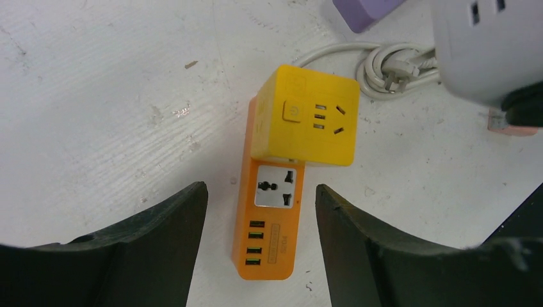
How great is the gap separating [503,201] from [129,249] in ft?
1.395

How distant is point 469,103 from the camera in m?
0.326

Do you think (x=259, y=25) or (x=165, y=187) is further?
(x=259, y=25)

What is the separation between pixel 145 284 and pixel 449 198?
0.342 meters

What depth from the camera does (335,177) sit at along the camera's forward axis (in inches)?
11.03

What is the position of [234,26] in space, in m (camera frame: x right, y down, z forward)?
(-0.032, -0.120, 0.254)

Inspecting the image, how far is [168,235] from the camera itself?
0.094m

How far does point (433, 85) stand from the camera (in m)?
0.312

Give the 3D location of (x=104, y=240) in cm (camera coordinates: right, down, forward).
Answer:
(-4.3, 2.2, 7.1)

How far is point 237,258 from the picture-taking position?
0.227m

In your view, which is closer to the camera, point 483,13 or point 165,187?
point 483,13

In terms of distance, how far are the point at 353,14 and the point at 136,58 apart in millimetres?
207

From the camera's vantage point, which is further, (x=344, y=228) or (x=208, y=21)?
(x=208, y=21)

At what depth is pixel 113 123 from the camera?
0.745 ft

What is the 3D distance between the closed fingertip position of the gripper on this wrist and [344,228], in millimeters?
67

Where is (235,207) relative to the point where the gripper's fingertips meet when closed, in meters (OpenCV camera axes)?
(-0.026, 0.029, 0.104)

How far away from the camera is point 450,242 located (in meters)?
0.318

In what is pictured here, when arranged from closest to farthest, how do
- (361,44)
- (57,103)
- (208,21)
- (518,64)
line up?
(518,64), (57,103), (208,21), (361,44)

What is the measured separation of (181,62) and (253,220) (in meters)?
0.150

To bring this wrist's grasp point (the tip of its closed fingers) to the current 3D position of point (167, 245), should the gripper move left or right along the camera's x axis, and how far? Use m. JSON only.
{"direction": "left", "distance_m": 0.030}

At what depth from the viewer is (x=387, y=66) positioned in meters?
0.266

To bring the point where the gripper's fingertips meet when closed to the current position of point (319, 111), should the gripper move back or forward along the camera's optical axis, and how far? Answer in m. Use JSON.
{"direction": "forward", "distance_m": 0.028}

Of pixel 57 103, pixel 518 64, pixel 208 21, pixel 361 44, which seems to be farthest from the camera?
pixel 361 44

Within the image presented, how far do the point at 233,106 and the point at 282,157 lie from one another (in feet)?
0.337

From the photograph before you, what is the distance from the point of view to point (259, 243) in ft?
0.749

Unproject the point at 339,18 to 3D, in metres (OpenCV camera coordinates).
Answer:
(0.071, -0.142, 0.282)
